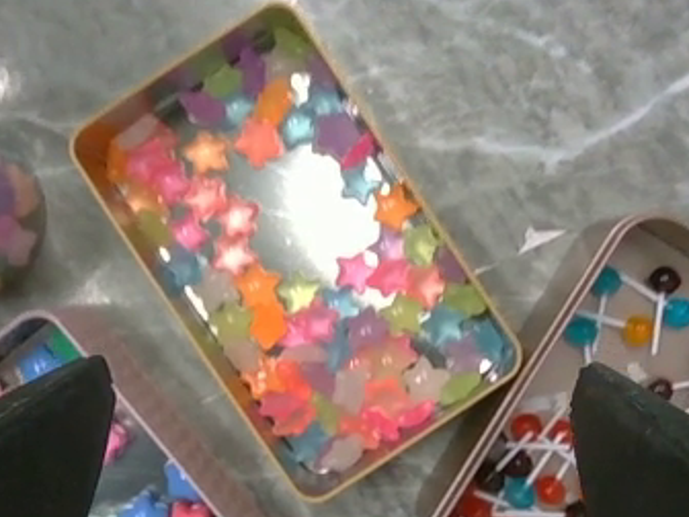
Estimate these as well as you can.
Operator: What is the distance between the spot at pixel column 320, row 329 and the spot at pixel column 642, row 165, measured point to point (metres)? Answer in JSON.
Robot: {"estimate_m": 0.174}
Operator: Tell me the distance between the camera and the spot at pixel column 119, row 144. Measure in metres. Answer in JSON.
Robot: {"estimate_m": 0.382}
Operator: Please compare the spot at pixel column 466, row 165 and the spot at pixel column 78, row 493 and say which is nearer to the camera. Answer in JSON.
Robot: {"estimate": "spot at pixel column 78, row 493"}
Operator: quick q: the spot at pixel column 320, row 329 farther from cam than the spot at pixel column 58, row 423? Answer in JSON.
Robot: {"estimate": true}
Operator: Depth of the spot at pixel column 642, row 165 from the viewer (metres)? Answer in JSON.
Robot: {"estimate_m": 0.387}
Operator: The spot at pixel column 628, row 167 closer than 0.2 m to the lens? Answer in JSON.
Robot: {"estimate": false}
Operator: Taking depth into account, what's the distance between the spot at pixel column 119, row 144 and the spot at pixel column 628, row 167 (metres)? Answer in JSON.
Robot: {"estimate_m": 0.242}
